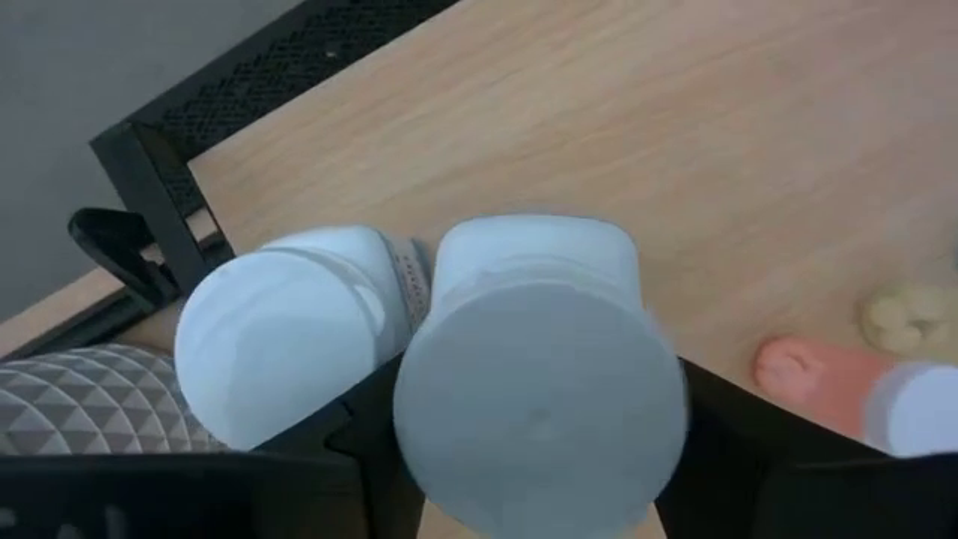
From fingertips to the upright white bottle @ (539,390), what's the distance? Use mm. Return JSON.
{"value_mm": 44}
